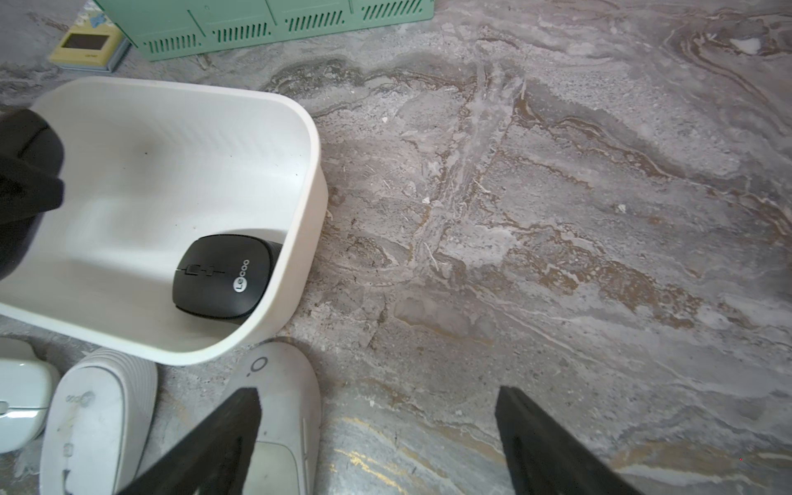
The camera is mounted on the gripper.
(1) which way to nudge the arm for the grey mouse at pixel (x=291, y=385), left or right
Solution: Left!
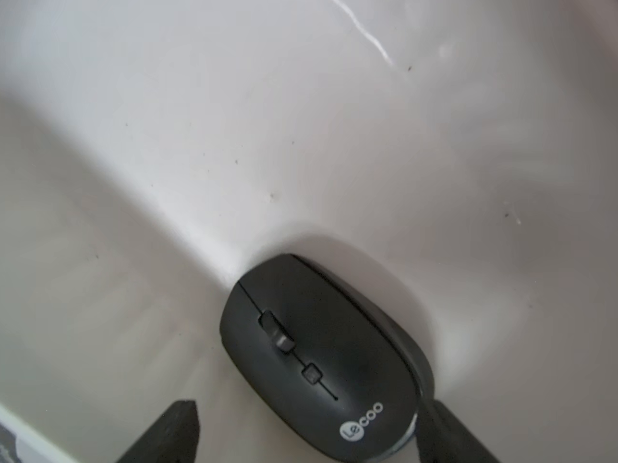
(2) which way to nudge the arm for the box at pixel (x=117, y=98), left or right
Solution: Left!
